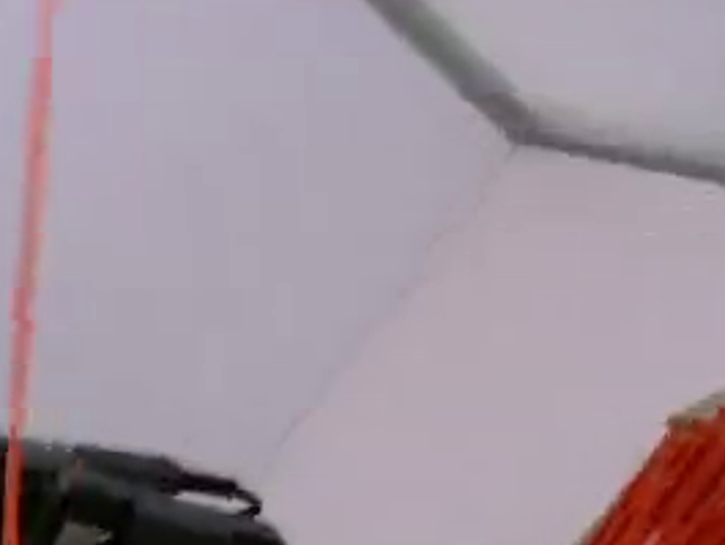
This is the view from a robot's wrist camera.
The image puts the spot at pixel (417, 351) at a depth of 897 mm.
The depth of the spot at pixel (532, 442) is 706 mm.
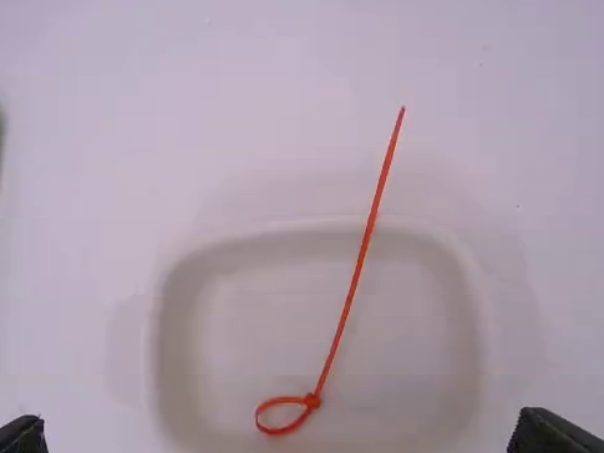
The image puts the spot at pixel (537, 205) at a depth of 316 mm.
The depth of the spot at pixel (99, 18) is 411 mm.
